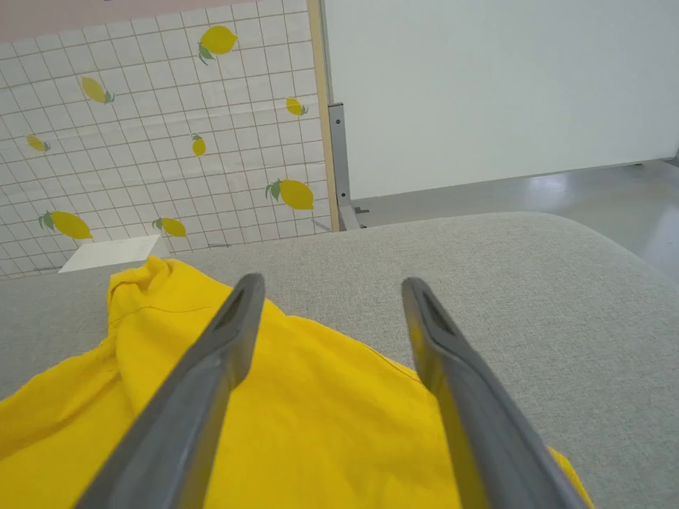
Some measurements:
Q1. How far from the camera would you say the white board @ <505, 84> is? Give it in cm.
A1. 93.6 centimeters

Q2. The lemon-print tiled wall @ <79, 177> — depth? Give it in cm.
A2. 76.8 centimeters

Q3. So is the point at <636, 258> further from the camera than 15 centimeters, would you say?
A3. yes

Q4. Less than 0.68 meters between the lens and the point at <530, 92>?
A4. no

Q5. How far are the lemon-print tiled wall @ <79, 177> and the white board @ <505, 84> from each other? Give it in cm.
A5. 109.4 centimeters

